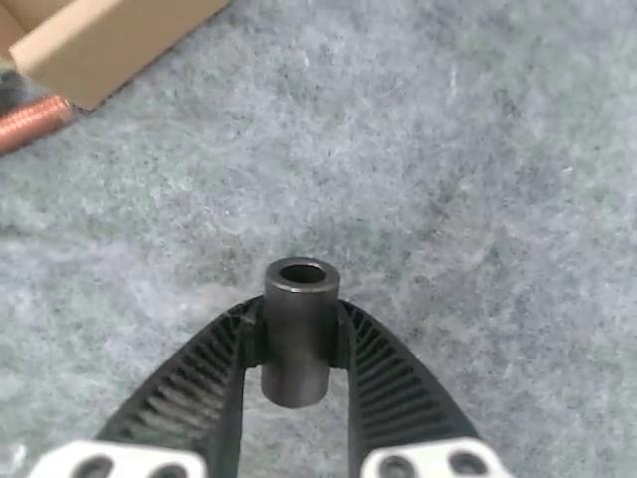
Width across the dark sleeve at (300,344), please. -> About 0.017 metres, judging by the image.
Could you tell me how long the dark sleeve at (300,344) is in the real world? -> My estimate is 0.041 metres.
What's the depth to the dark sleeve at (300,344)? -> That's 0.114 metres.
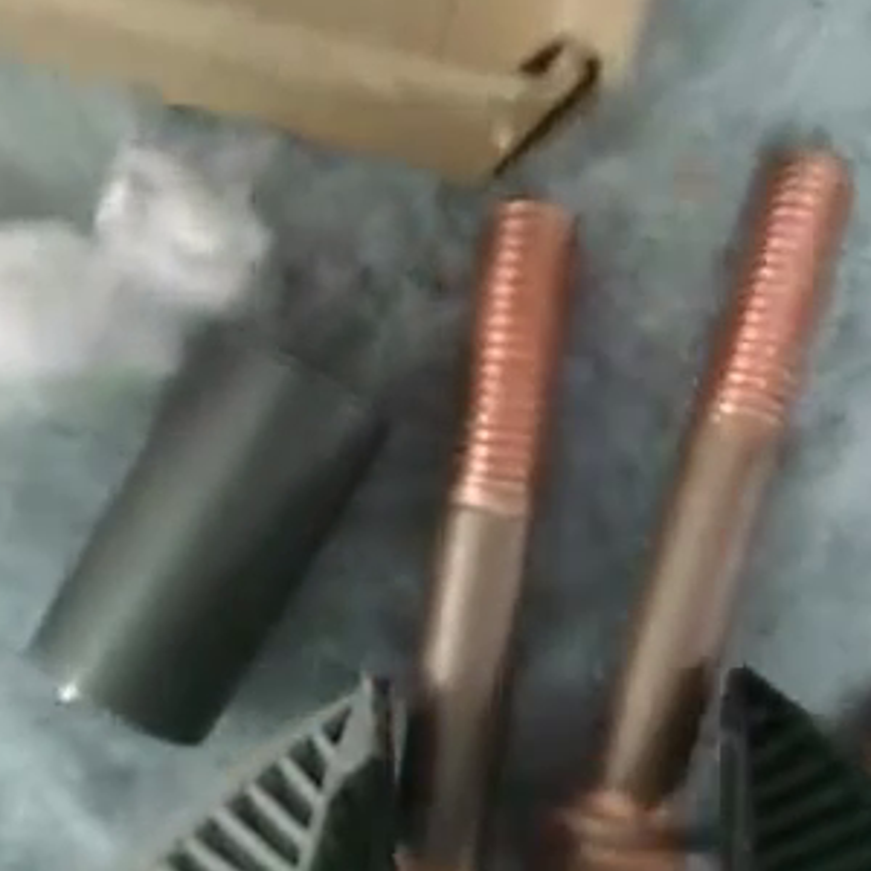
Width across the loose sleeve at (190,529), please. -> About 0.018 metres, judging by the image.
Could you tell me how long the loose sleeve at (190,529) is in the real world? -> My estimate is 0.034 metres.
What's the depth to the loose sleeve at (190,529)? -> That's 0.113 metres.
